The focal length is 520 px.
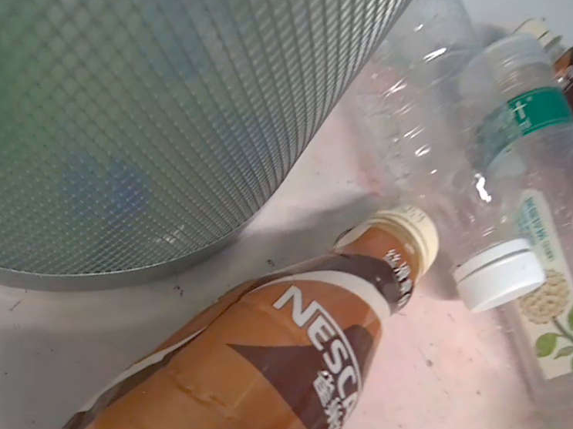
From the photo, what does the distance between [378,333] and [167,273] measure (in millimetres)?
86

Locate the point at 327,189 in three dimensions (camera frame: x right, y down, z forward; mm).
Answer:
(18, -8, 254)

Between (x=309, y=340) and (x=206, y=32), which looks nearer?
(x=206, y=32)

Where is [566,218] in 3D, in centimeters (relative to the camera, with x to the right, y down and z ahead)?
(11.7, 0.4, 23.0)

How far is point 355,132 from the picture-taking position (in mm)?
278

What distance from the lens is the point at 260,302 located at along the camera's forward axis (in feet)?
0.50

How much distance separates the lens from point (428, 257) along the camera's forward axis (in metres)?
0.21

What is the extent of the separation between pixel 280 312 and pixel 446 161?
0.13 metres

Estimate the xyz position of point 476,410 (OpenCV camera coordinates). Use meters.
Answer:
(0.084, 0.083, 0.226)

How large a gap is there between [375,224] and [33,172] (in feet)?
0.39

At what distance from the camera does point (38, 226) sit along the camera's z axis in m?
0.14

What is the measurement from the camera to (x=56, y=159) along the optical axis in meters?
0.12

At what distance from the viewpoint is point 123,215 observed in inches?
5.91

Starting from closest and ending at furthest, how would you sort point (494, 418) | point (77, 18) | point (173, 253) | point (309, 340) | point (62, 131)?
point (77, 18), point (62, 131), point (309, 340), point (173, 253), point (494, 418)

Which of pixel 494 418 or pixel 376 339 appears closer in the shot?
pixel 376 339

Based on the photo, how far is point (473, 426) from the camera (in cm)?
22.1

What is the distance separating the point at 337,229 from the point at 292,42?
13.4 centimetres

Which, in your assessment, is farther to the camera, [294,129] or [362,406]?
[362,406]

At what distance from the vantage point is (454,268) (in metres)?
0.23

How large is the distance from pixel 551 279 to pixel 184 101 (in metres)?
0.18

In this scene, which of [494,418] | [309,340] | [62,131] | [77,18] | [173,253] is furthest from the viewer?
[494,418]

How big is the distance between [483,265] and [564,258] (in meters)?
0.03

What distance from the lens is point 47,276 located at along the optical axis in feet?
0.56
